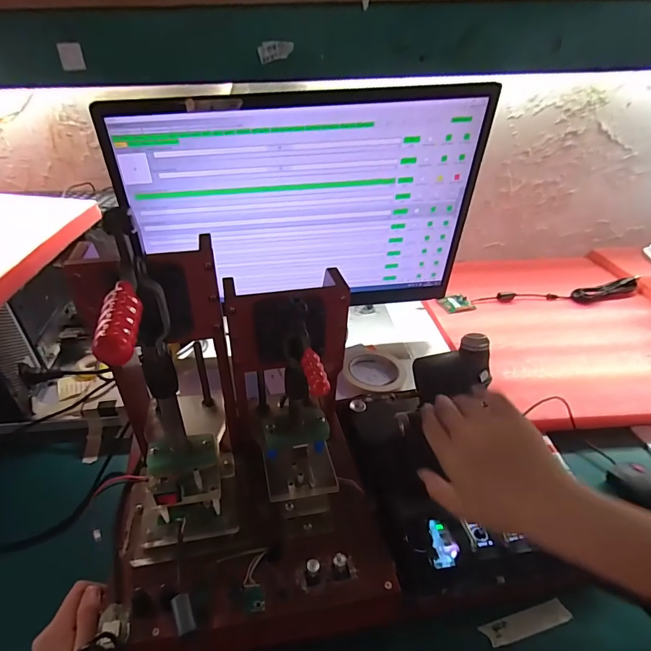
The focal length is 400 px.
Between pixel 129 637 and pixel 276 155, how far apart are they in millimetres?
547

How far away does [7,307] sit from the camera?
509mm

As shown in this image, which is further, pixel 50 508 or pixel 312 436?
pixel 50 508

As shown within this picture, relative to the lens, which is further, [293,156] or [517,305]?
[517,305]

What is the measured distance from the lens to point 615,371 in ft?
2.116

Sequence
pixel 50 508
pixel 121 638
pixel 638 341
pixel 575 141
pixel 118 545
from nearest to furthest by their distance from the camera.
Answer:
pixel 121 638
pixel 118 545
pixel 50 508
pixel 638 341
pixel 575 141

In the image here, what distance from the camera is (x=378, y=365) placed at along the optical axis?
2.153 feet

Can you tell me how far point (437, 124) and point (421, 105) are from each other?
3.5 centimetres

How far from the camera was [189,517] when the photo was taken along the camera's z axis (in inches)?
13.48

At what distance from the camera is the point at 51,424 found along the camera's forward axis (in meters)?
0.516

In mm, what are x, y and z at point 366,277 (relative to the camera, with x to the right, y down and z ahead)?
(64, -73, 689)

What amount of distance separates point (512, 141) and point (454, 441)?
711mm

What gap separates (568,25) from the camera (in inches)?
16.15

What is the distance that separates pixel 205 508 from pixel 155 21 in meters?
0.443

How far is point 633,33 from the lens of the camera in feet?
1.385

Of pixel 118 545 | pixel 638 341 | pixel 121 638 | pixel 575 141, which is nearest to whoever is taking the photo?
pixel 121 638

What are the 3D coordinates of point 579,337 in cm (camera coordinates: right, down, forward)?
(44.4, 3.1, 75.7)

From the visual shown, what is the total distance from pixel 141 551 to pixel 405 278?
54.6 centimetres

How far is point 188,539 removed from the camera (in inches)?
12.77

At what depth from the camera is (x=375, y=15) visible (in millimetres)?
373

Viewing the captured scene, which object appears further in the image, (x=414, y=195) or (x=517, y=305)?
(x=517, y=305)

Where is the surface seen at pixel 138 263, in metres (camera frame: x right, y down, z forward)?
(-0.122, -0.038, 0.253)

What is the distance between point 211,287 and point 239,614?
0.898ft
